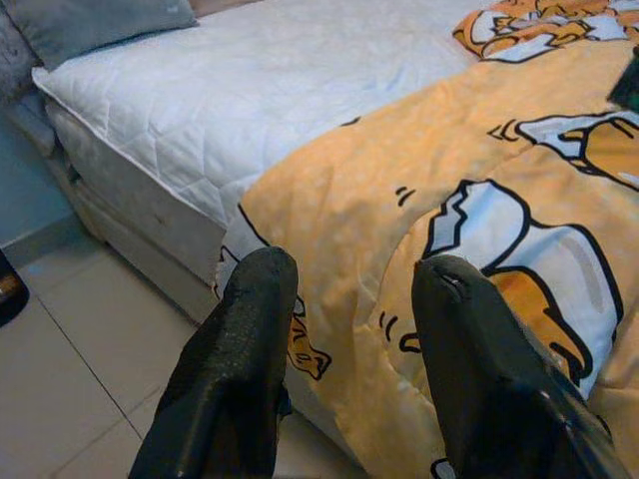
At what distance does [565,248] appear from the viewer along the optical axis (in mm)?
339

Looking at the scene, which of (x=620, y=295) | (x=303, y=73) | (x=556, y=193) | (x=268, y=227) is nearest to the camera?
(x=620, y=295)

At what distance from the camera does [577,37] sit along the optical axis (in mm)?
576

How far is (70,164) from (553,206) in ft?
3.846

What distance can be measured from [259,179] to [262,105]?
200 mm

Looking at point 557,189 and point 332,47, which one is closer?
point 557,189

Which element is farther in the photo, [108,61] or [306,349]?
[108,61]

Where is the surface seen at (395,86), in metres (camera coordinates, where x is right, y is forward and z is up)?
(0.120, 0.689, 0.265)

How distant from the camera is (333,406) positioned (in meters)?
0.572

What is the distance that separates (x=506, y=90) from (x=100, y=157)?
786 mm

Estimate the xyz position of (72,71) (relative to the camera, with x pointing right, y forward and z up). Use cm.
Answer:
(-57.1, 91.5, 38.9)

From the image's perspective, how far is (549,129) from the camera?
1.443 feet

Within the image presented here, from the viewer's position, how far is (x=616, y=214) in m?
0.357

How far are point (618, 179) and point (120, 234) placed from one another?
3.542 ft

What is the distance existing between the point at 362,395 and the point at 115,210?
0.841 m

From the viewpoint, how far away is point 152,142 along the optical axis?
27.78 inches

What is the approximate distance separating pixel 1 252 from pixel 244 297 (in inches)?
54.95

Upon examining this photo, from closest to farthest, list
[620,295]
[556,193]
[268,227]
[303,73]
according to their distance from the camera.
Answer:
[620,295] < [556,193] < [268,227] < [303,73]

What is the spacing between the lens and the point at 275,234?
0.515 metres

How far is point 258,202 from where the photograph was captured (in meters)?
0.534

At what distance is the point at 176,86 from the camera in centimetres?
78.7

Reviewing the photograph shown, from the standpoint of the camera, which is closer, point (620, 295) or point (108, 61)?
point (620, 295)

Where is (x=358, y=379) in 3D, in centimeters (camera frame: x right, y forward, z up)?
(4.0, 47.2, -15.8)
